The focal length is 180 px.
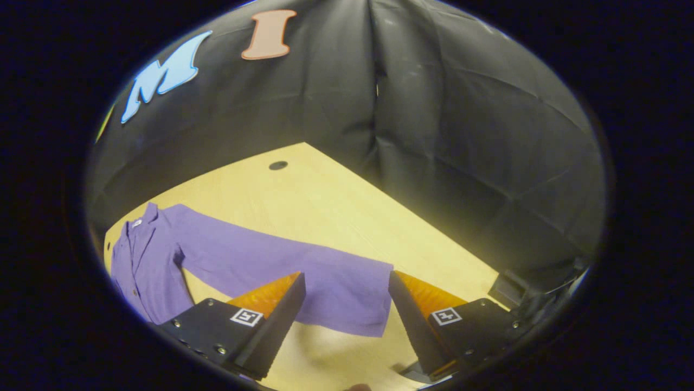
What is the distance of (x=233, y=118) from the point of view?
38.3cm

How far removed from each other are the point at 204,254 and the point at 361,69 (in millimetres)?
706

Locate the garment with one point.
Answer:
(157, 255)

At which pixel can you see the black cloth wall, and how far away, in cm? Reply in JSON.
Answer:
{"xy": [434, 136], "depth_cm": 45.0}

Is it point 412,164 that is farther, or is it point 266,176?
point 412,164

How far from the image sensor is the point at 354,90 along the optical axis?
0.487 meters

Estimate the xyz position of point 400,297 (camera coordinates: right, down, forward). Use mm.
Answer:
(39, 84, 110)

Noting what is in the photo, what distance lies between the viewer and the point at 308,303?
0.156 m

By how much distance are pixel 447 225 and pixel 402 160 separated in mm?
296

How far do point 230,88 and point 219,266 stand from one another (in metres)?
0.512

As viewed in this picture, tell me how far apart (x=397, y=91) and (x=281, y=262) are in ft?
1.972

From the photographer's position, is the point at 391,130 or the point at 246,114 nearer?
the point at 246,114

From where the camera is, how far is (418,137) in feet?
1.604

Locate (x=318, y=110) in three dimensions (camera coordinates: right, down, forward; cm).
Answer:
(-9.9, -33.5, 50.1)

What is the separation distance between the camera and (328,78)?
0.433 meters

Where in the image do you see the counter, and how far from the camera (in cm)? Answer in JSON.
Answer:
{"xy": [336, 212], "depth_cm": 28.1}

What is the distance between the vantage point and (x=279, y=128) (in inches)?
19.60

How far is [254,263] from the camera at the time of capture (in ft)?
0.638

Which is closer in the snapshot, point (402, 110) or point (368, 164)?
point (402, 110)

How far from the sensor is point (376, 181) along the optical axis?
2.250ft
